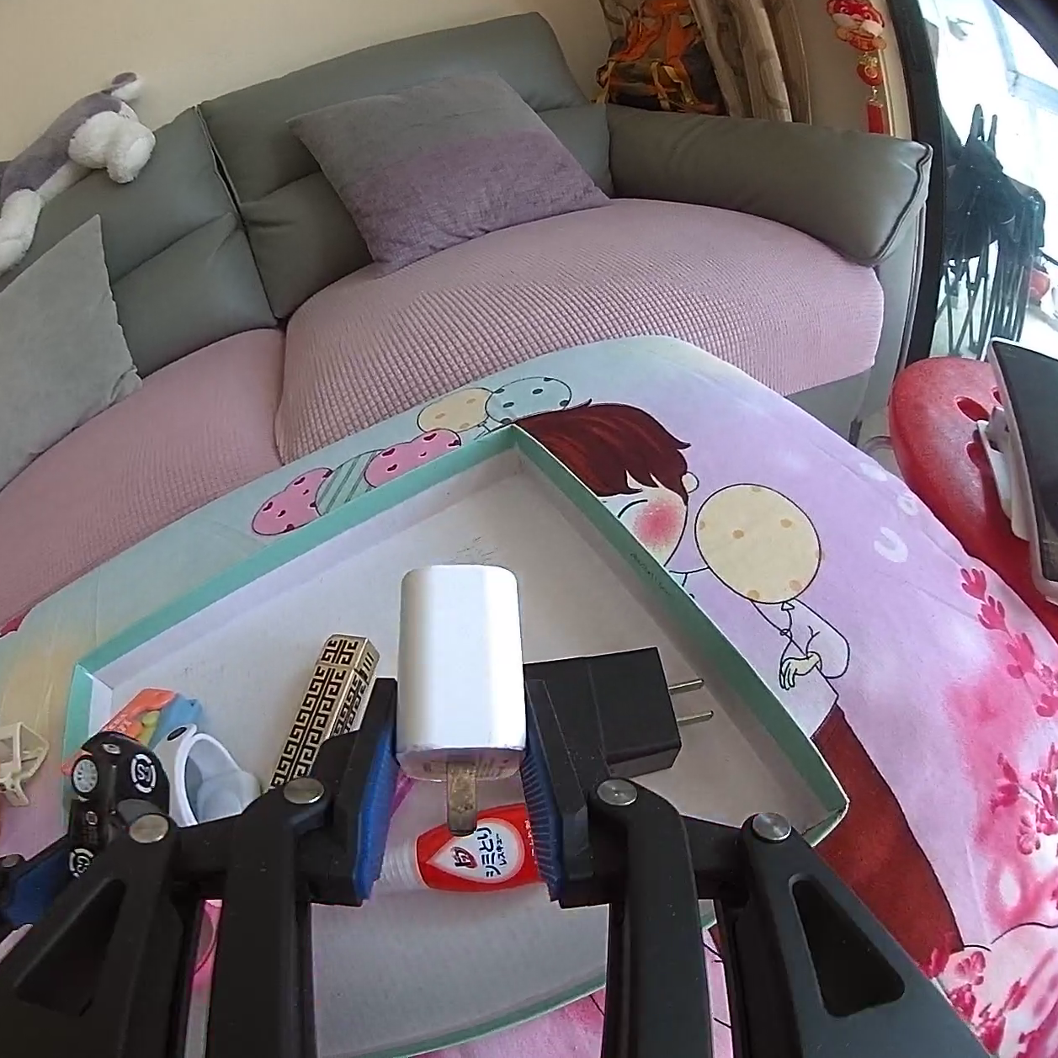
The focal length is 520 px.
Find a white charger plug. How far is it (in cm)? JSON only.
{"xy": [459, 649], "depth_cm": 10.5}
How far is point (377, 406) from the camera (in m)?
0.436
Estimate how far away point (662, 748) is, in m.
0.142
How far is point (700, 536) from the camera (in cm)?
21.2
